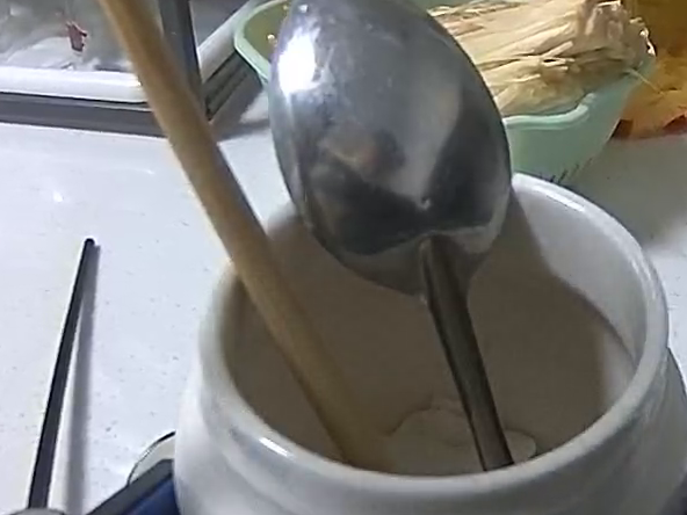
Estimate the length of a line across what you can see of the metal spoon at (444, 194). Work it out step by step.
True span ≈ 2.9 cm
Edge pixels: (346, 267), (509, 148)
Apparent span = √((509 - 346)² + (267 - 148)²) = 202 px
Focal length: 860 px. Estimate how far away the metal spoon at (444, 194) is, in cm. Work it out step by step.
Depth = focal length × true span / apparent span = 860 × 2.9 / 202 = 12.3 cm
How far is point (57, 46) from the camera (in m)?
0.42
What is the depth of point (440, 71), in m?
0.12
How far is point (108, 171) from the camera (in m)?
0.37
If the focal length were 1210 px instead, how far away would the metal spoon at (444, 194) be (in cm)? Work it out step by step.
Depth = focal length × true span / apparent span = 1210 × 2.9 / 202 = 17.4 cm
